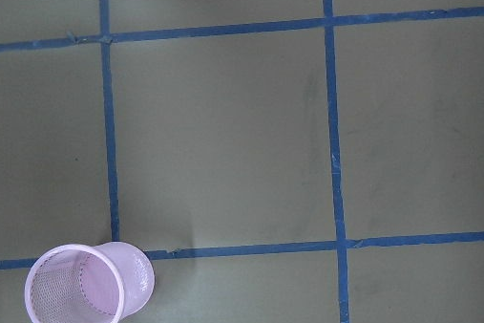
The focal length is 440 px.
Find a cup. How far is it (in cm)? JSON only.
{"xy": [78, 295], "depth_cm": 47.2}
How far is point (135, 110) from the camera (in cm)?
48.6
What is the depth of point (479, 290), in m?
0.478
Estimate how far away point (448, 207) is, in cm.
47.7
